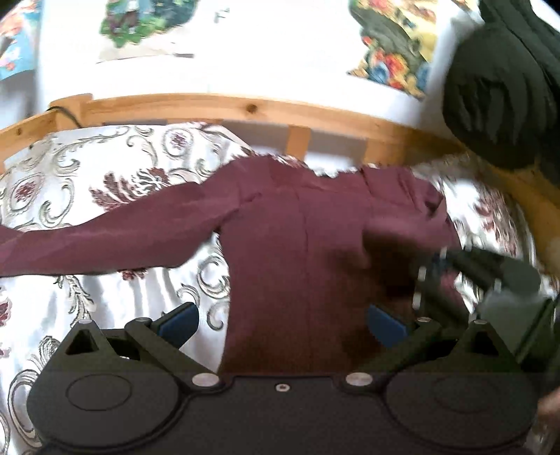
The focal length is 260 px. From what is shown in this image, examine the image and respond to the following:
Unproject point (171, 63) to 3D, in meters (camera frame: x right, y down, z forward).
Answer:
(-0.252, -0.399, 0.448)

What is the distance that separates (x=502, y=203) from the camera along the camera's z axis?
433 millimetres

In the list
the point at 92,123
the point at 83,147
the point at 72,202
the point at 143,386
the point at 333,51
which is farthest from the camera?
the point at 333,51

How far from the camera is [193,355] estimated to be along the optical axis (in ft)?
0.776

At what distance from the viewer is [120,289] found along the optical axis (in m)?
0.253

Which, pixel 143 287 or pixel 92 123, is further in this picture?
pixel 92 123

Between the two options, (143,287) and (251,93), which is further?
(251,93)

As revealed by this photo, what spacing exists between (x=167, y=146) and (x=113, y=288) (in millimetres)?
276

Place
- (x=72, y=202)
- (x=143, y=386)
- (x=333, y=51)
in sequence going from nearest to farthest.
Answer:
(x=143, y=386) < (x=72, y=202) < (x=333, y=51)

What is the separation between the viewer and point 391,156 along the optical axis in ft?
1.914

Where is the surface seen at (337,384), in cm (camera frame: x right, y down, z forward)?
(1.3, 3.6, 5.7)

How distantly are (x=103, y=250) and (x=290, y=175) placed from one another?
0.357 meters

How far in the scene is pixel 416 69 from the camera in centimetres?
51.5

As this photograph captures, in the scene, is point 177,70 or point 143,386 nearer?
point 143,386

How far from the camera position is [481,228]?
1.330ft

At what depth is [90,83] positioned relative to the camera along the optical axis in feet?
1.365

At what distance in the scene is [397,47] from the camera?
476 millimetres

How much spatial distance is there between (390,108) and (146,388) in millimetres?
719

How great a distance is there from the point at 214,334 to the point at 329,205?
27.8 centimetres

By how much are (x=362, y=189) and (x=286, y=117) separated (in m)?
0.218

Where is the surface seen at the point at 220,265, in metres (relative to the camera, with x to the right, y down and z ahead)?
(-0.083, 0.033, 0.338)

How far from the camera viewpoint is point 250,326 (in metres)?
0.270

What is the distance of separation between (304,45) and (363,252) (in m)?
0.477
